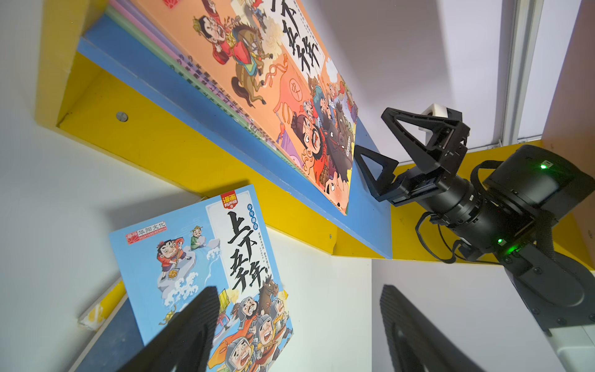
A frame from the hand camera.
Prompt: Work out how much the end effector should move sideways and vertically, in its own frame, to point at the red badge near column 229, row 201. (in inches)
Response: Move the gripper 3.7 inches to the left and 2.5 inches down.

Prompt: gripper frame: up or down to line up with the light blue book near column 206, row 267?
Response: Shift down.

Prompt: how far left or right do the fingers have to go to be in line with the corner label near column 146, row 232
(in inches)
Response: Approximately 5.8 inches to the left.

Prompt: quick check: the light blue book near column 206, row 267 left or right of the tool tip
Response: Pretty sure it's left.

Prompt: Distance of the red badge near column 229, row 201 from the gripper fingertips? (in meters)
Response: About 0.210 meters.

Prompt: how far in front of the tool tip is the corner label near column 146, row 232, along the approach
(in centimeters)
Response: 9.5 centimeters ahead.

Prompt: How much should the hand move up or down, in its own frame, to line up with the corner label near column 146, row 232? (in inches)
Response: Move the gripper 1.8 inches down.

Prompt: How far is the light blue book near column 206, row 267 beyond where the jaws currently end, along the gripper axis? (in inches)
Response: About 4.3 inches.

